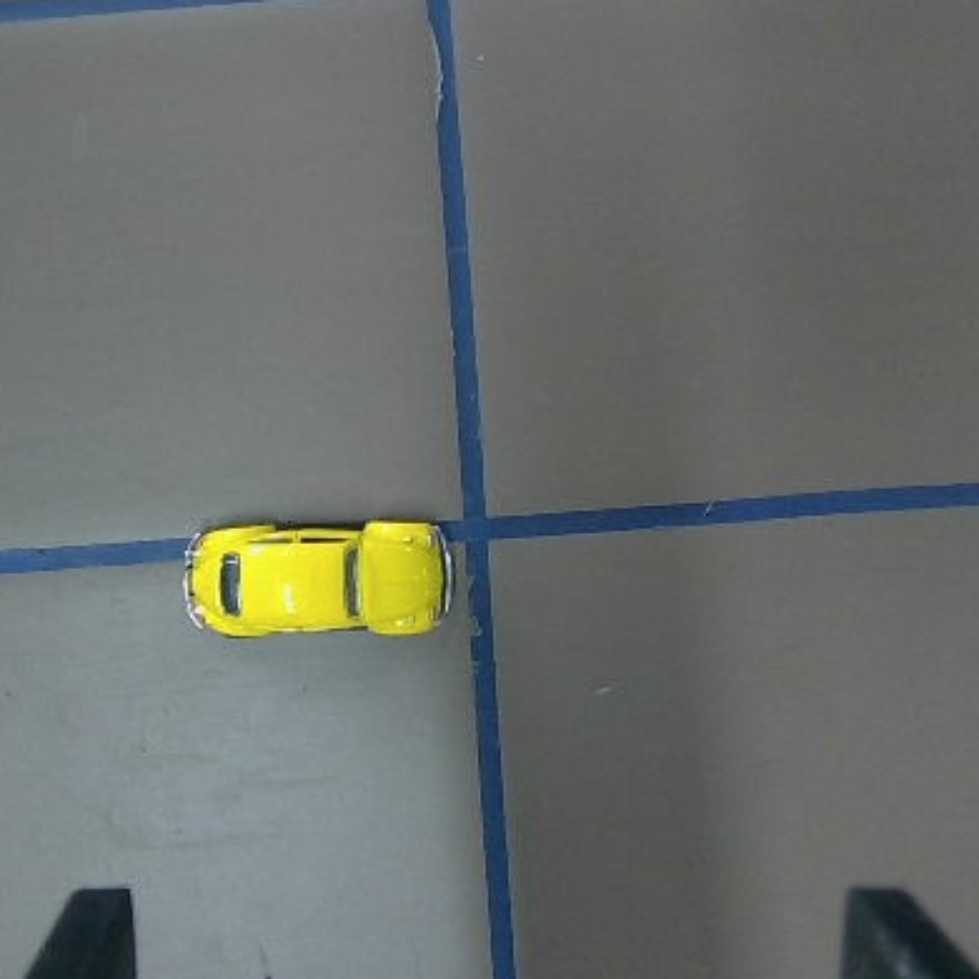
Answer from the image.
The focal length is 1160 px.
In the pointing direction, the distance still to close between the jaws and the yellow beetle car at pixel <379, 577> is 31 centimeters.
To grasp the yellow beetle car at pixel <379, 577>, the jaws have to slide left.
